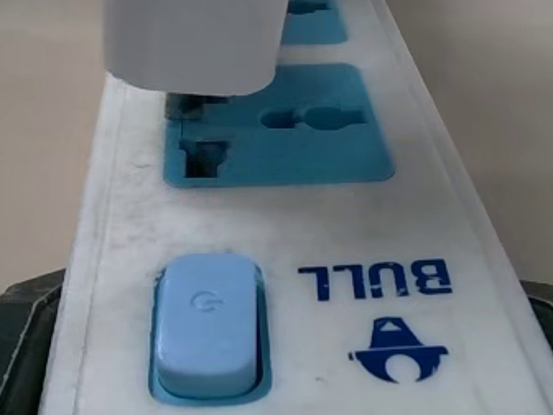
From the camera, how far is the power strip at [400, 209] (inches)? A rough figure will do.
3 in from the camera.
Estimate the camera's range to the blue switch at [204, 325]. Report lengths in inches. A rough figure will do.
The blue switch at [204, 325] sits about 3 in away.
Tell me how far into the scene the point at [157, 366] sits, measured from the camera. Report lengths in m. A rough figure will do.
The point at [157, 366] sits about 0.06 m away.
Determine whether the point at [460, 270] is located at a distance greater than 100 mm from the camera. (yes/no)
no
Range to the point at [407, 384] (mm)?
The depth is 66 mm.
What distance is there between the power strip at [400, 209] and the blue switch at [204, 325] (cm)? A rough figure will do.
Just about 3 cm.
